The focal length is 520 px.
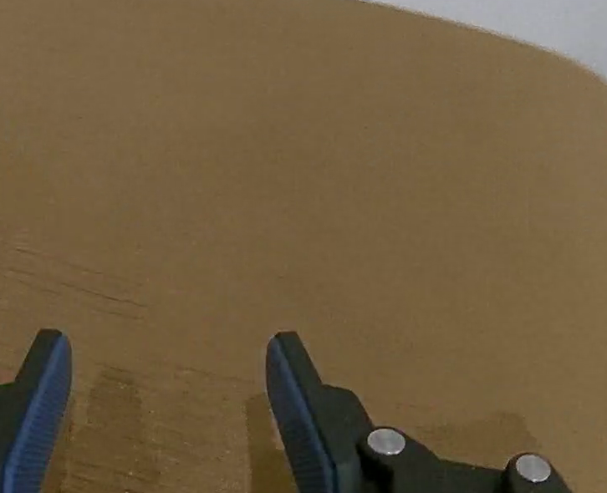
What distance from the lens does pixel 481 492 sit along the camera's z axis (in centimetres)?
7.9

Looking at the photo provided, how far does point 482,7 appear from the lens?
0.483m

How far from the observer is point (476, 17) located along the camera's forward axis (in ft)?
1.614

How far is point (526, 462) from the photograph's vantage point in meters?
0.079
